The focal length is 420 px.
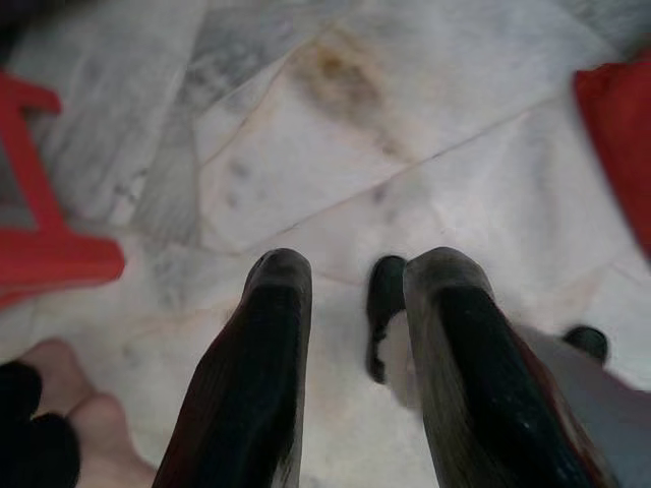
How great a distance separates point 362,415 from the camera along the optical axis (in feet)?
2.07

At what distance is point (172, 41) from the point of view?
2.214ft

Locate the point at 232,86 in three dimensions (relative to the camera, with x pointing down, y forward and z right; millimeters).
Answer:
(-252, 662, -154)

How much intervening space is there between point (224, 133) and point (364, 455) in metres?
0.55

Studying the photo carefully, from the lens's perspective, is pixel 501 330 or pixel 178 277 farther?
pixel 178 277

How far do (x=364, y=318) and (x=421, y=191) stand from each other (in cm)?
21.5

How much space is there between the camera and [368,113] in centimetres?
64.6

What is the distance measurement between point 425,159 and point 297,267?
58.8 cm

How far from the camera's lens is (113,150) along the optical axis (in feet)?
2.22

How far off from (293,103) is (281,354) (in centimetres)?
64.1

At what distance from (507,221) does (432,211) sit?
0.11 m

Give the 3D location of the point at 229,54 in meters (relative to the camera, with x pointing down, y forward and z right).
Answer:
(-0.306, 0.665, -0.159)

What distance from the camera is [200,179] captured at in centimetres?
66.1

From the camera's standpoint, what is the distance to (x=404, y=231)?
634 mm

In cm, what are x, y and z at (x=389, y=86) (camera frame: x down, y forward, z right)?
(-24.6, 64.7, 9.7)

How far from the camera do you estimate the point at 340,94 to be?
2.134 ft

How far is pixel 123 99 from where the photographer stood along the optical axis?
2.232 feet

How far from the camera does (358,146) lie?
2.113ft

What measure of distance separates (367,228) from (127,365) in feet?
1.47

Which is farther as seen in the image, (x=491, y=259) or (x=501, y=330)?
(x=491, y=259)
